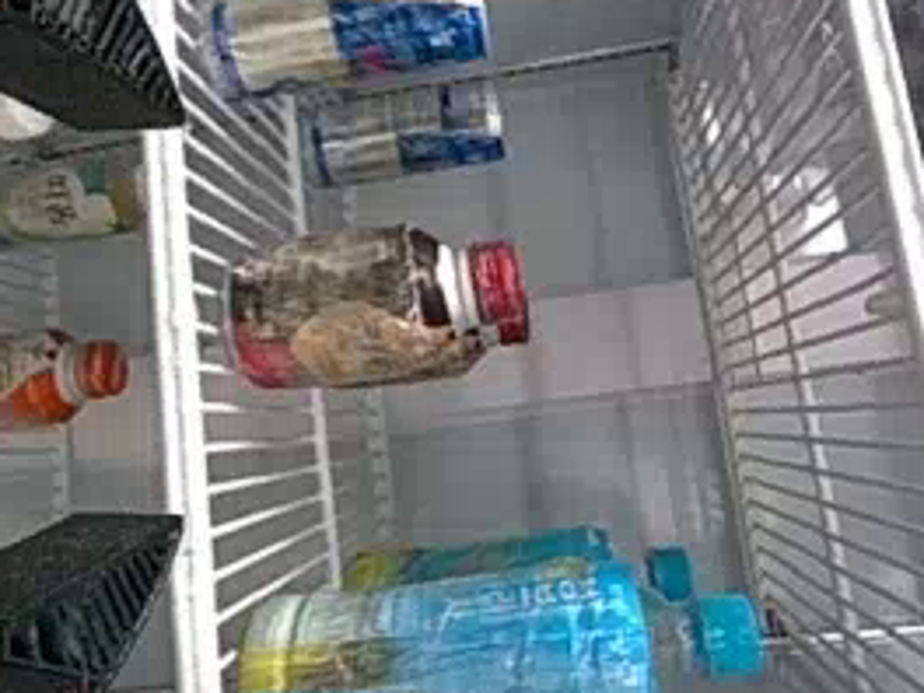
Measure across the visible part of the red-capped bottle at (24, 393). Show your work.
Real span ≈ 6.3 cm
Edge pixels: (18, 333), (28, 427)
Apparent span = √((28 - 18)² + (427 - 333)²) = 95 px
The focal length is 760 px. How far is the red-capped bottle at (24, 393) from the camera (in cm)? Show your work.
Distance from the camera = focal length · real span / apparent span = 760 · 6.3 / 95 = 50.4 cm
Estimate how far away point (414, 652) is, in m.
0.30
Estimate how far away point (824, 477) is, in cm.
41.5
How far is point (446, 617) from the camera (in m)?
0.30
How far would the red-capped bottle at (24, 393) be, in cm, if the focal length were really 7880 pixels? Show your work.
Distance from the camera = focal length · real span / apparent span = 7880 · 6.3 / 95 = 522.6 cm
